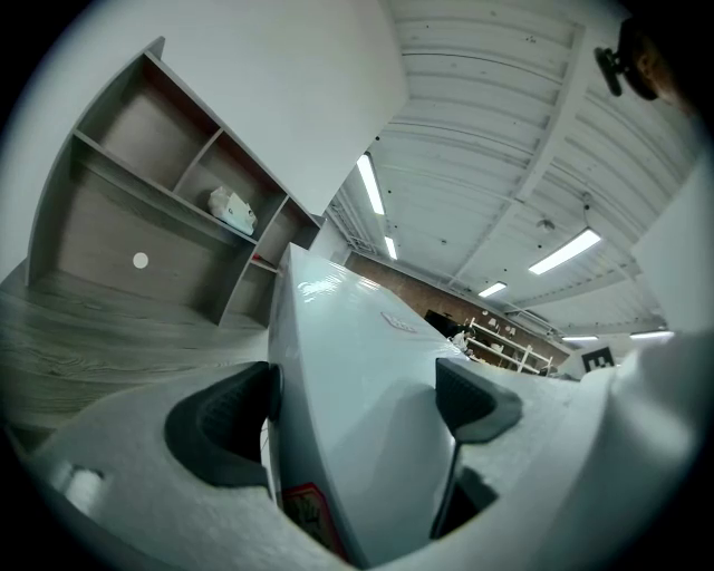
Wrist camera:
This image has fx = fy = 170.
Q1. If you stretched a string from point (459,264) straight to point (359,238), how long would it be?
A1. 295.0 cm

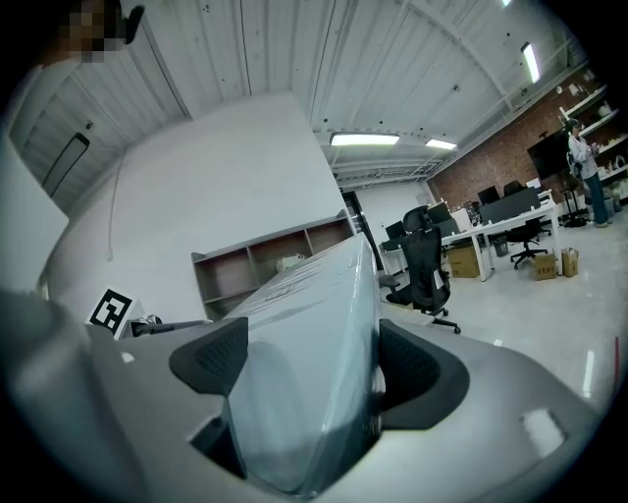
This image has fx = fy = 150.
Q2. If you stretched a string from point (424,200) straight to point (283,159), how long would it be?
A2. 520.6 cm

